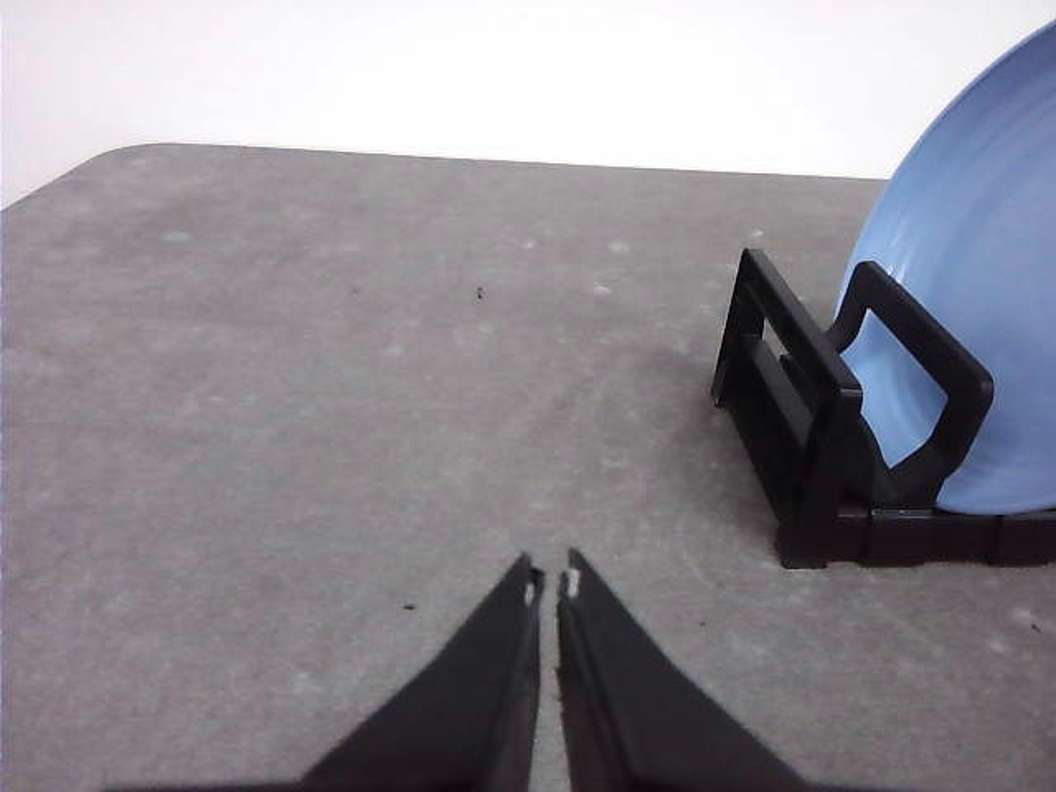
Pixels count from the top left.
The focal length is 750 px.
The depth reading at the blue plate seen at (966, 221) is 34.2 centimeters.
